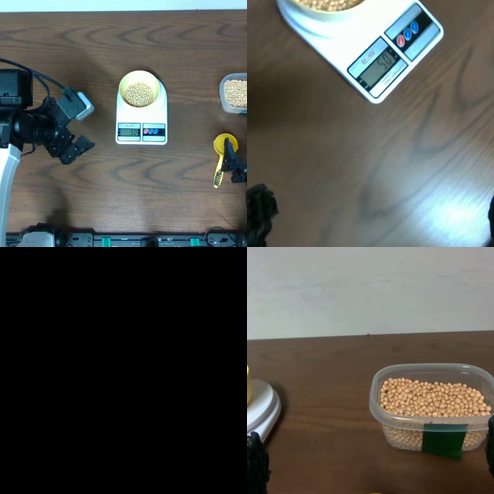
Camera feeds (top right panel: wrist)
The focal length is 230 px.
L/R offset to the bowl located at (x=307, y=10) from the tips? Report lengths in inches. Round it.
Left 3 inches.

How far ahead of your fingertips is the bowl located at (x=307, y=10), counting only the way the gripper faces? Report lengths in inches. Round it.
8 inches.

How much farther forward along the gripper's axis is the scale located at (x=389, y=52) than the fingertips? Report lengths in inches. Round it.
10 inches.

